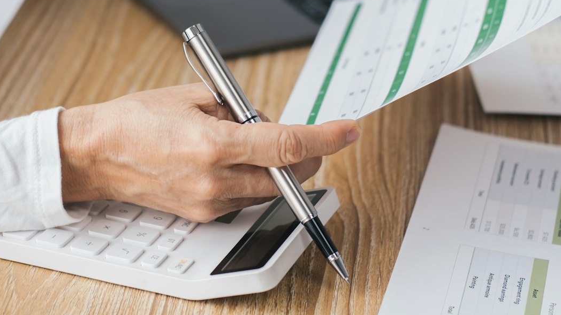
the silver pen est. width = 1.0 cm
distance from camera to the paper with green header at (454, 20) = 67.9 cm
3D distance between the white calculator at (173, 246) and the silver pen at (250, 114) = 6.9 cm
